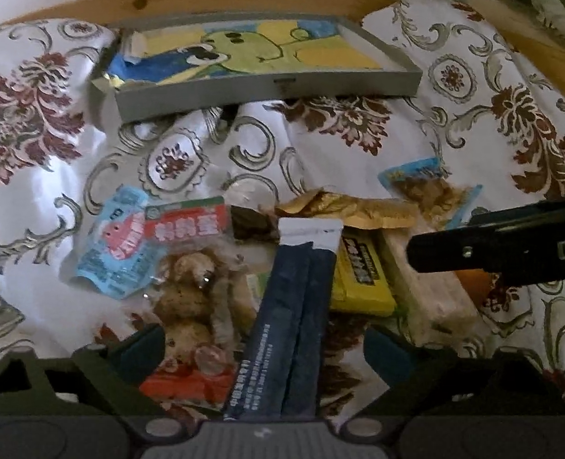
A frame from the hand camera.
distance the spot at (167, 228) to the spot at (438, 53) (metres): 0.426
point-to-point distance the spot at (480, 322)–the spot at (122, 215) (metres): 0.264
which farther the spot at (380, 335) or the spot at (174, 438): spot at (380, 335)
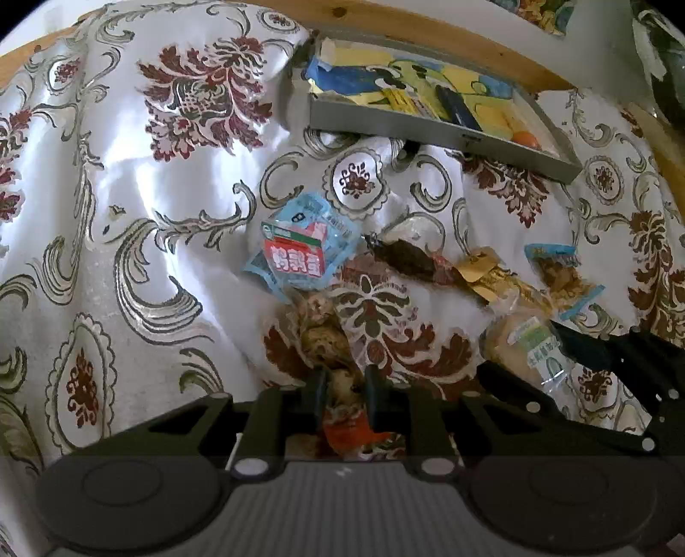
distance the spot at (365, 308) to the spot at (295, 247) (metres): 0.067
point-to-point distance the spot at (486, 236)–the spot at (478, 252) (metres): 0.029
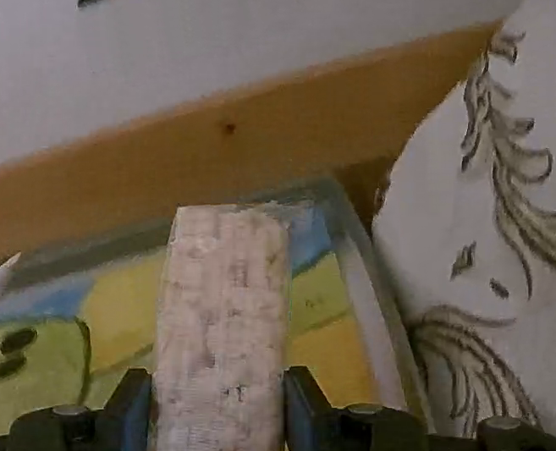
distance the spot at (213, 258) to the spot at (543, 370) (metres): 0.095
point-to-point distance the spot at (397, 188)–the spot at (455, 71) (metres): 0.098
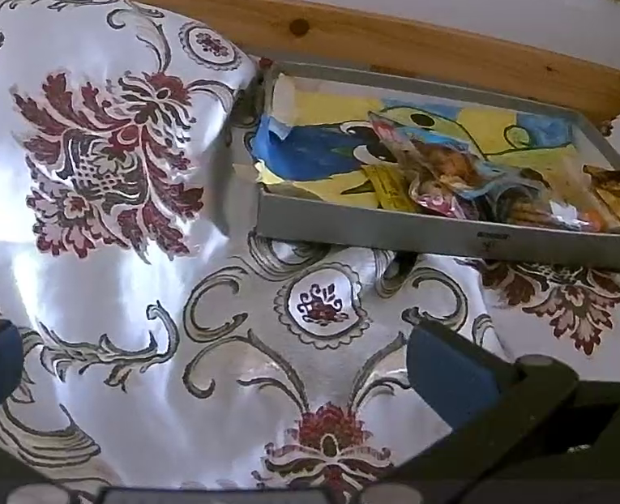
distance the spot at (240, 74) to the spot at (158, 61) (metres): 0.087
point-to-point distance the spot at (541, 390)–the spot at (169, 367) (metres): 0.268
